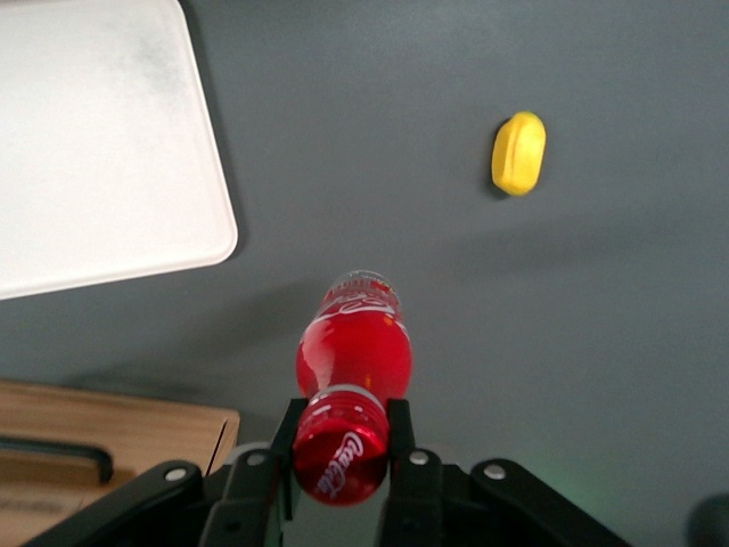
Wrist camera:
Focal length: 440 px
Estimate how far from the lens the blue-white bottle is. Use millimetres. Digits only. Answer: blue-white bottle not found
